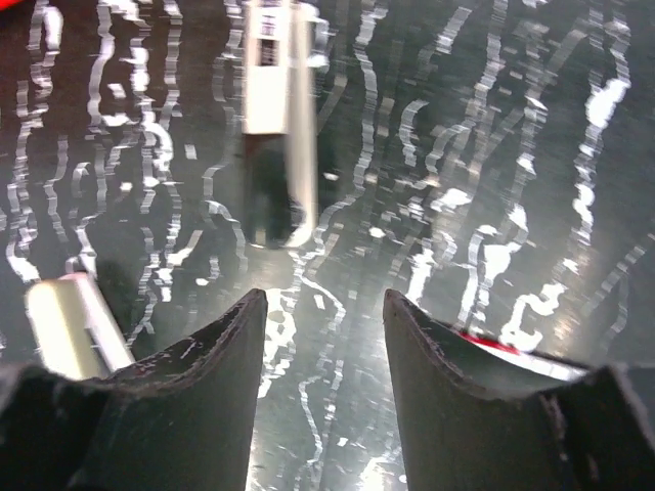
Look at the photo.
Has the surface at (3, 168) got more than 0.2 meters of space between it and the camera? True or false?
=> True.
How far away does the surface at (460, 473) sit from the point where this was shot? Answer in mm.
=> Somewhere near 70 millimeters.
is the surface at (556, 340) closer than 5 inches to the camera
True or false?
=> False.
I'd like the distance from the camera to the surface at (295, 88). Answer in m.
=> About 0.234 meters.
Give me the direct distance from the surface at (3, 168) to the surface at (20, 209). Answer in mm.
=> Roughly 34 millimeters in a straight line.
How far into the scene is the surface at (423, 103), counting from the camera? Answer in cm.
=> Somewhere near 25.2 centimeters.
